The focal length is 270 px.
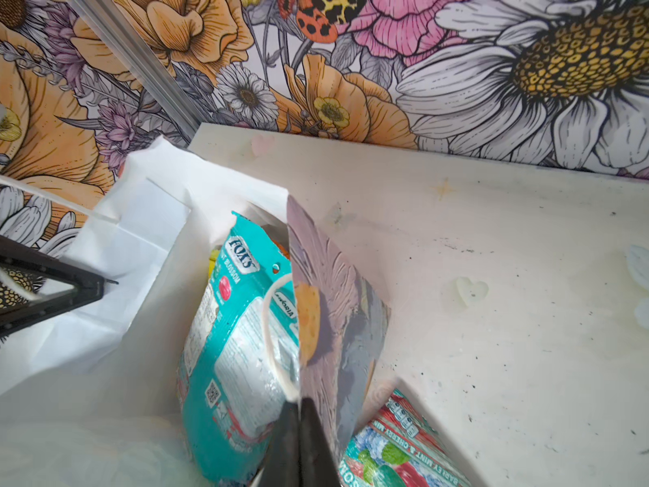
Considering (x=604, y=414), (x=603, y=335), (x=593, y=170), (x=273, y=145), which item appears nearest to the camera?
(x=604, y=414)

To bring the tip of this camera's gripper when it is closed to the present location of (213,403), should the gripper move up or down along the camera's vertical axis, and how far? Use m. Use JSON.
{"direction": "down", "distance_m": 0.055}

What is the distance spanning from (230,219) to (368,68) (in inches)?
10.24

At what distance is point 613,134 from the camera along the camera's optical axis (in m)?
0.323

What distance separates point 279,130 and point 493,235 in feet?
1.278

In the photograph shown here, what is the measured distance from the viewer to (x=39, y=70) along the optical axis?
1.209 feet

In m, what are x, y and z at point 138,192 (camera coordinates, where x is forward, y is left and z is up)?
(0.194, 0.141, 0.035)

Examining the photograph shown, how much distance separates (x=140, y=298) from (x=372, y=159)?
369 mm

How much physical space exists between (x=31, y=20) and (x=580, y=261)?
75.3 centimetres

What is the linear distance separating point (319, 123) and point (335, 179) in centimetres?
9.7

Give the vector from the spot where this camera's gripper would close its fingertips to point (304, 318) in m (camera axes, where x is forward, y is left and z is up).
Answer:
(0.019, 0.000, 0.025)

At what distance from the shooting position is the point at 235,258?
0.629 ft

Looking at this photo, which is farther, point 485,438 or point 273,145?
point 273,145

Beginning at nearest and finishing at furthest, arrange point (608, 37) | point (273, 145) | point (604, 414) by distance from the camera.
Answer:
1. point (608, 37)
2. point (604, 414)
3. point (273, 145)

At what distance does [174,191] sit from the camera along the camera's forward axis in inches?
8.11

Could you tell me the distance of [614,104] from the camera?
297mm

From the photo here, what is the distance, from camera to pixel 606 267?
324mm

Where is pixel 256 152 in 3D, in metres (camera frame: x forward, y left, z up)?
(0.514, 0.131, 0.159)

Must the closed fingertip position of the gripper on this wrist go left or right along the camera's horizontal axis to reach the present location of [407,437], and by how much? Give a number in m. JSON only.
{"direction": "right", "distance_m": 0.092}

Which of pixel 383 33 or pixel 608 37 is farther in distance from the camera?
pixel 383 33

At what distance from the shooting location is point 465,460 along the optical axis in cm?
28.5

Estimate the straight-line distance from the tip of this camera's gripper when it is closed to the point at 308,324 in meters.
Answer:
0.031

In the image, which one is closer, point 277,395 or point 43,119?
point 277,395

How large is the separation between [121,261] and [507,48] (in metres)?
0.388

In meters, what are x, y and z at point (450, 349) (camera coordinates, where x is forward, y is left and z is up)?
(0.325, -0.143, -0.114)

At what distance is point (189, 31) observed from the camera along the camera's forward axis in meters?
0.398

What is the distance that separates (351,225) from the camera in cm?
41.4
